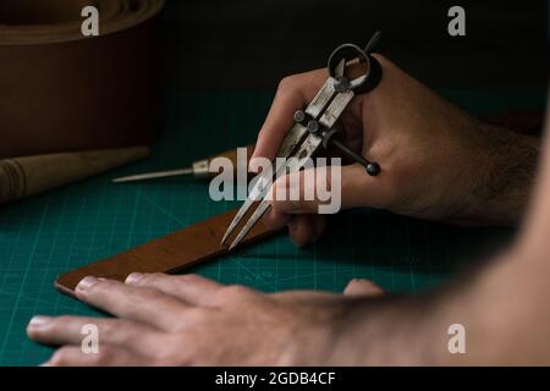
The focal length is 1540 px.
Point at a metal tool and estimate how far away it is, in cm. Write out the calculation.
Position in the image: (317, 127)
Edge pixels: (231, 247), (378, 32)
Size in pixels = √((378 − 231)² + (247 − 32)²) = 260 px
True size ≈ 15.5 cm
Depth = focal length × true size / size in pixels = 1540 × 15.5 / 260 = 91.8 cm
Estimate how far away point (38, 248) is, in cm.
95.9
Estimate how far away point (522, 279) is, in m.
0.679
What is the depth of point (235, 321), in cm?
81.6
